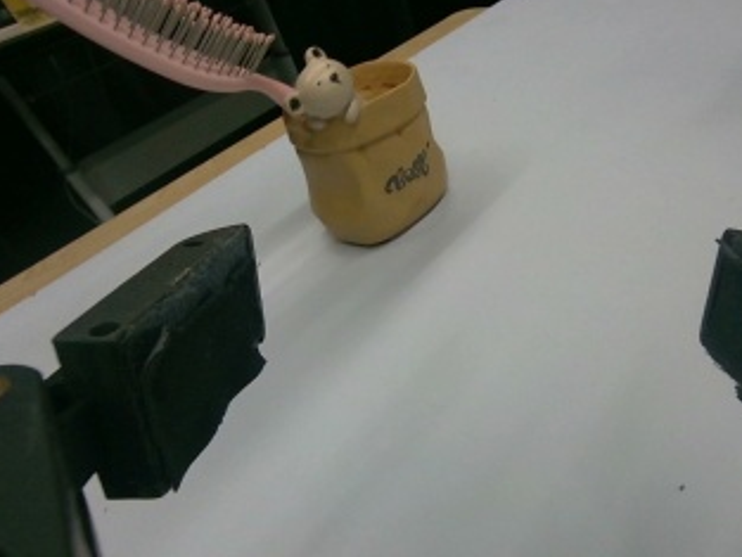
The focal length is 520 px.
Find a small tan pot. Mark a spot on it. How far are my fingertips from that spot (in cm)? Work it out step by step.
Where the fingertips would meet: at (491, 282), depth ≈ 11.2 cm
Small tan pot: at (373, 159), depth ≈ 26.5 cm
Ahead = object depth − fingertip depth = 26.5 − 11.2 = 15.3 cm
Right of the fingertips ≈ -4.7 cm
Down from the fingertips ≈ -6.0 cm
Straight-line distance = √(ahead² + right² + down²) = √(15.3² + (-4.7)² + (-6.0)²) = 17.1 cm
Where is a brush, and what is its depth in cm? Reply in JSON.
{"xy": [150, 24], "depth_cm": 20.4}
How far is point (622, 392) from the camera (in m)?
0.189
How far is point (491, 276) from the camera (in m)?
0.254
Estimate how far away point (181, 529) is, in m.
0.187
